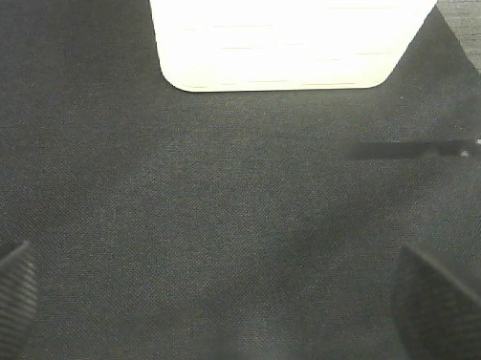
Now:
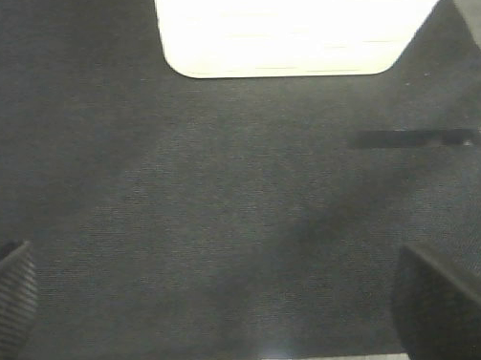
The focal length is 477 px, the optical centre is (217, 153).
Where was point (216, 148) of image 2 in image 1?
[212, 159]
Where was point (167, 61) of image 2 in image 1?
[164, 75]
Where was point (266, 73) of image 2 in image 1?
[261, 86]
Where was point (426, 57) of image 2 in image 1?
[419, 72]
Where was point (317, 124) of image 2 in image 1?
[312, 136]
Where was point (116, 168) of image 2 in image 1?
[110, 179]
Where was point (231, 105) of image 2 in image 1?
[227, 118]
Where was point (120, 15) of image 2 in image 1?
[117, 33]
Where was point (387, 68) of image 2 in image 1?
[381, 82]
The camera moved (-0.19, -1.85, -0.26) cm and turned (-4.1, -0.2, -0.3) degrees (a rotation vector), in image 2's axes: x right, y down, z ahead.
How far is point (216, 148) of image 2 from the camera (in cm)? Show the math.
Match in image 1: (212, 159)
Lens distortion: small
With the camera's turn undone = (212, 159) rotated by (4.1, 0.2, 0.3) degrees = (214, 125)
Parallax in y = 125 − 148 = -23 px
Pixels from centre = 125 − 153 = -28 px
Depth = (focal length × move down − pixels from centre × move ahead) / parallax = (477 × (-1.85) − (-28) × (-0.26)) / (-23) = (-882.45 − 7.28) / (-23) = -889.73 / (-23) = 38.7 cm
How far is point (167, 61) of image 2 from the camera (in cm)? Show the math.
Match in image 1: (164, 75)
Lens distortion: small
With the camera's turn undone = (164, 75) rotated by (4.1, 0.2, 0.3) degrees = (165, 39)
Parallax in y = 39 − 61 = -22 px
Pixels from centre = 39 − 153 = -114 px
Depth = (focal length × move down − pixels from centre × move ahead) / parallax = (477 × (-1.85) − (-114) × (-0.26)) / (-22) = (-882.45 − 29.64) / (-22) = -912.09 / (-22) = 41.5 cm
